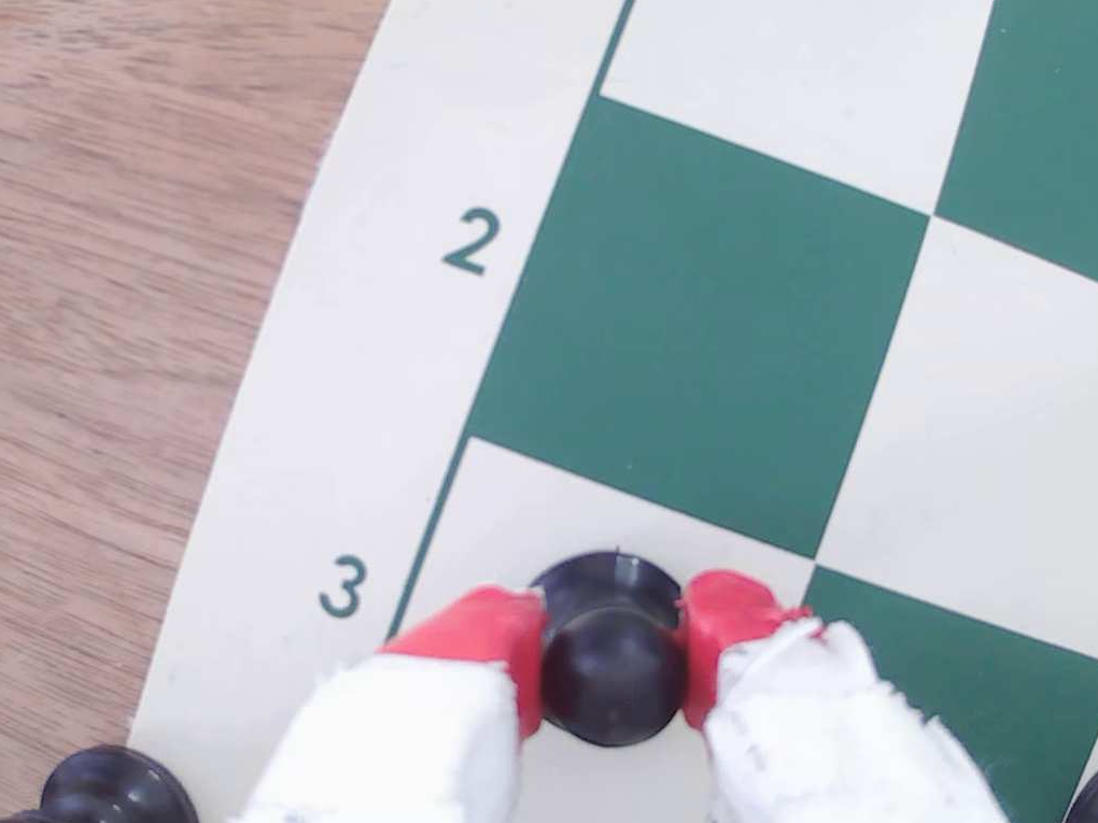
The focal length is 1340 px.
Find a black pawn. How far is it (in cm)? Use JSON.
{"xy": [615, 652], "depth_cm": 10.6}
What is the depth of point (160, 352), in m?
0.135
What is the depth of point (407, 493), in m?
0.132
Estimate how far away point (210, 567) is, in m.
0.132
